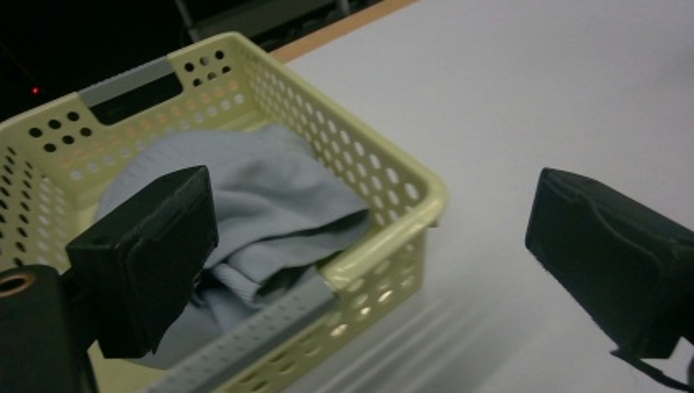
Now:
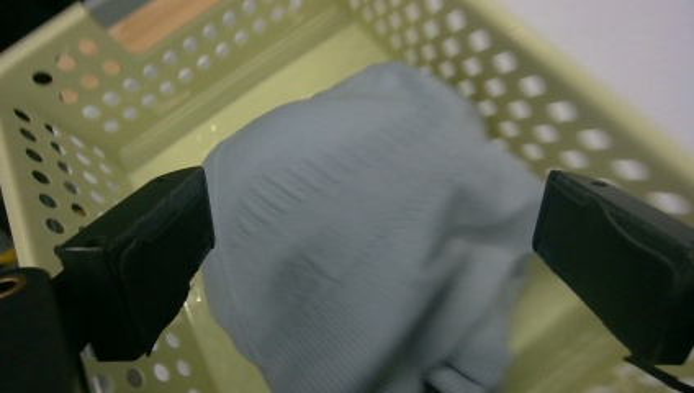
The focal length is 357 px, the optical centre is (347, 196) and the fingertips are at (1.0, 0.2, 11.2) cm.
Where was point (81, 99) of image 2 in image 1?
[58, 151]
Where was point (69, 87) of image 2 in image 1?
[53, 142]
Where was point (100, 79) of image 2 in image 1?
[76, 140]
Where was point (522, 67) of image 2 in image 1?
[338, 127]
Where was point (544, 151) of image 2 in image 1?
[345, 166]
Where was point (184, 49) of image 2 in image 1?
[141, 127]
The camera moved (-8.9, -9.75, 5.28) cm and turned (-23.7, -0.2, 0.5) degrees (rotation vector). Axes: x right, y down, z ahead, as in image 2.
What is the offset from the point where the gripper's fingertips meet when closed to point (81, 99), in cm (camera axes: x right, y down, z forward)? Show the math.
Same point in image 1: (58, 151)
Lens distortion: small
Corrected for the turn = (58, 151) rotated by (23.7, 0.2, -0.5) degrees = (15, -14)
Disparity in y = -14 - 99 = -113 px
Pixels from centre = -14 - 196 = -210 px
Depth = (focal length × move down - pixels from centre × move ahead) / disparity = (357 × (-9.75) - (-210) × 5.28) / (-113) = (-3480.75 - (-1108.8)) / (-113) = -2371.95 / (-113) = 21.0 cm
Right of the camera ≈ -15.9 cm
Down from the camera ≈ -5.8 cm
From the fingertips = (right, down, depth) - fingertips = (-15.9, -5.8, 21.0) - (1.0, 0.2, 11.2) = (-16.9, -6.0, 9.8) cm
Between the fingers? no
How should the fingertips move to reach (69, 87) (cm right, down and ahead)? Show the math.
Same point in image 1: (53, 142)
Lens distortion: small
Corrected for the turn = (53, 142) rotated by (23.7, 0.2, -0.5) degrees = (5, -26)
Disparity in y = -26 - 87 = -113 px
Pixels from centre = -26 - 196 = -222 px
Depth = (focal length × move down - pixels from centre × move ahead) / disparity = (357 × (-9.75) - (-222) × 5.28) / (-113) = (-3480.75 - (-1172.16)) / (-113) = -2308.59 / (-113) = 20.4 cm
Right of the camera ≈ -16.1 cm
Down from the camera ≈ -6.3 cm
From the fingertips = (right, down, depth) - fingertips = (-16.1, -6.3, 20.4) - (1.0, 0.2, 11.2) = (-17.1, -6.5, 9.2) cm
Between the fingers? no
